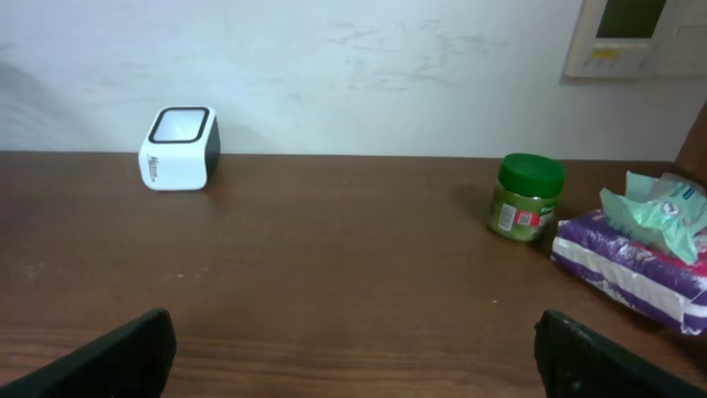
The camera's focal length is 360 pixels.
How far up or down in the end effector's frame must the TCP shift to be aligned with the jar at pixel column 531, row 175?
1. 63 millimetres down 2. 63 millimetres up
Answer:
1. 63 millimetres down
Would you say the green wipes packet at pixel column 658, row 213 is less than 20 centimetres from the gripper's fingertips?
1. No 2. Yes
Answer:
1. No
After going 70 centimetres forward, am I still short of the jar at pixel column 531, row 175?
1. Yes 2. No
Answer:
2. No
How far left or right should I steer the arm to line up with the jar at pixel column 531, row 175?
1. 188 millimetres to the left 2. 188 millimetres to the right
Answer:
2. 188 millimetres to the right
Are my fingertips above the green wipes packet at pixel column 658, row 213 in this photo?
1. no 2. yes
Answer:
1. no
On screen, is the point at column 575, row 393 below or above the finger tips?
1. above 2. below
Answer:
2. below
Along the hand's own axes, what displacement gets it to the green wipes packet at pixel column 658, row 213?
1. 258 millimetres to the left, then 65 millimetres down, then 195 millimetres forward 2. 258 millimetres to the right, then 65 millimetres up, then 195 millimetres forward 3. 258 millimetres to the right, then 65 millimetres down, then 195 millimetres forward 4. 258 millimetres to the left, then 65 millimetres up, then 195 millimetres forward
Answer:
3. 258 millimetres to the right, then 65 millimetres down, then 195 millimetres forward
